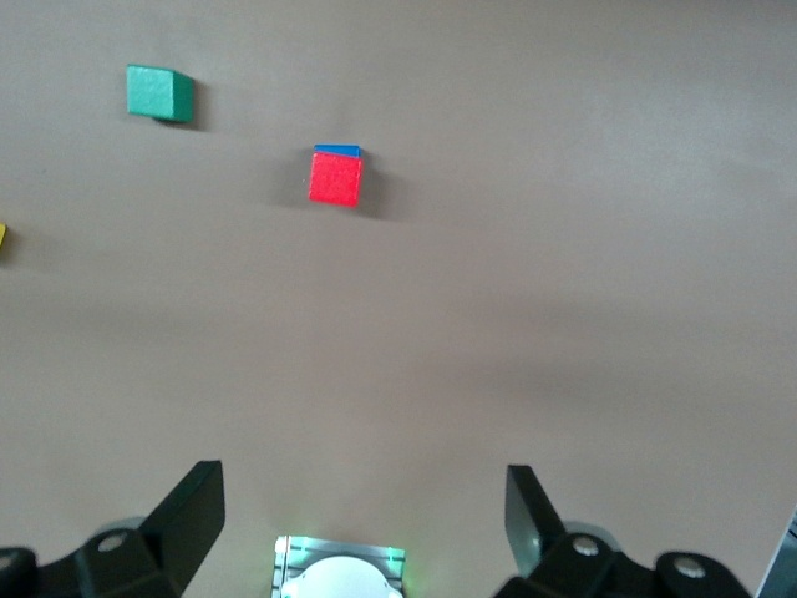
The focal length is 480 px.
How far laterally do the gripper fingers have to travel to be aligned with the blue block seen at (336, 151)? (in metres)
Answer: left 0.056 m
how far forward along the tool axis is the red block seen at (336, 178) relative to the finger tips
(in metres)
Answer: 0.366 m
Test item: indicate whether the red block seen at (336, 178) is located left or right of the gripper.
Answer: left
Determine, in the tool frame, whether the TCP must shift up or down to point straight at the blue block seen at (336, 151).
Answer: up
